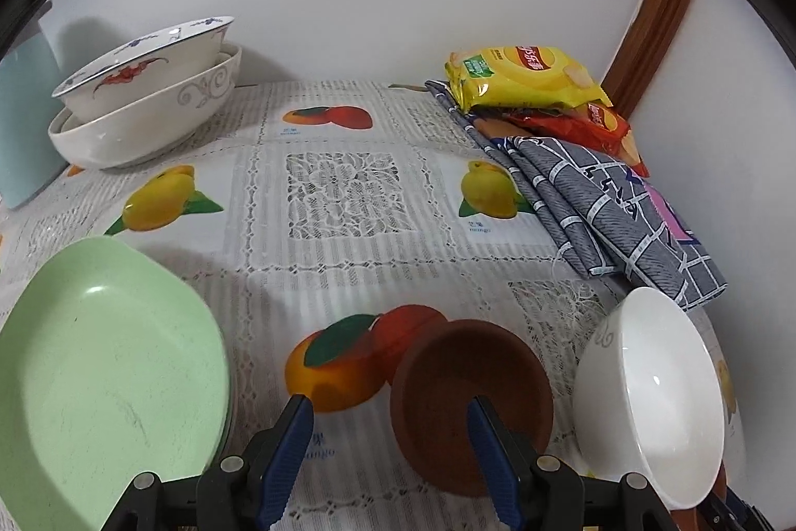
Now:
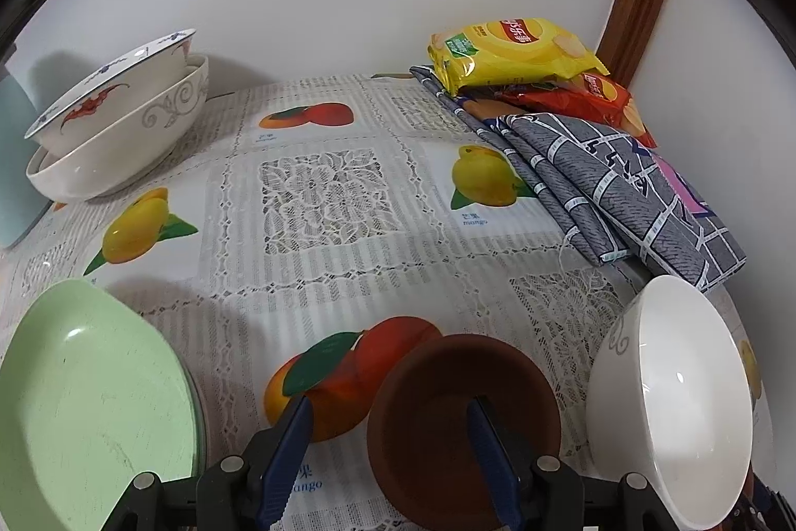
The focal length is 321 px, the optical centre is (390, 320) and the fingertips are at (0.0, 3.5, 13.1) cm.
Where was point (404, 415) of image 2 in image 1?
[418, 387]
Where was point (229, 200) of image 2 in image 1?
[255, 184]
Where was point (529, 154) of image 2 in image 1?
[532, 174]
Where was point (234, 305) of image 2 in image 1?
[258, 280]
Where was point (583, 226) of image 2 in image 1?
[576, 242]
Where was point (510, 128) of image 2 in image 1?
[517, 149]
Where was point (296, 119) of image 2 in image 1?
[318, 117]
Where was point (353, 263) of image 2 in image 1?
[370, 254]
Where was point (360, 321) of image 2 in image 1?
[376, 305]
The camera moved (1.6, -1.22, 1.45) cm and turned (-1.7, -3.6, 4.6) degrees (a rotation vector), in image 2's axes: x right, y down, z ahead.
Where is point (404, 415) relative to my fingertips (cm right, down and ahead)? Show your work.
Match in image 1: (418, 387)
Lens distortion: small
Corrected for the turn = (418, 387) rotated by (1.7, 3.6, -4.6) degrees = (443, 374)
Parallax in y = 374 - 415 = -41 px
Pixels from centre = 374 - 320 = 54 px
Depth = (focal length · move down - pixels from centre · move ahead) / parallax = (321 · (-1.22) - 54 · 1.45) / (-41) = (-391.62 - 78.3) / (-41) = -469.92 / (-41) = 11.5 cm
Right of the camera = (x - centre x) · depth / focal length = (404 - 390) · 11.5 / 321 = 0.5 cm
Down from the camera = (y - centre y) · depth / focal length = (415 - 320) · 11.5 / 321 = 3.4 cm
From the fingertips = (right, down, depth) - fingertips = (0.5, 3.4, 11.5) - (0.0, 3.5, 13.1) = (0.5, -0.1, -1.6) cm
Between the fingers? yes
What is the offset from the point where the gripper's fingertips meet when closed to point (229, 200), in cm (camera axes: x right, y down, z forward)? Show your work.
Match in image 1: (255, 184)
Lens distortion: too large to triangulate
Depth by eye ≈ 17.2 cm
Right of the camera ≈ -10.1 cm
Down from the camera ≈ -7.6 cm
From the fingertips = (right, down, depth) - fingertips = (-10.1, -7.6, 17.2) - (0.0, 3.5, 13.1) = (-10.1, -11.1, 4.1) cm
Between the fingers? no
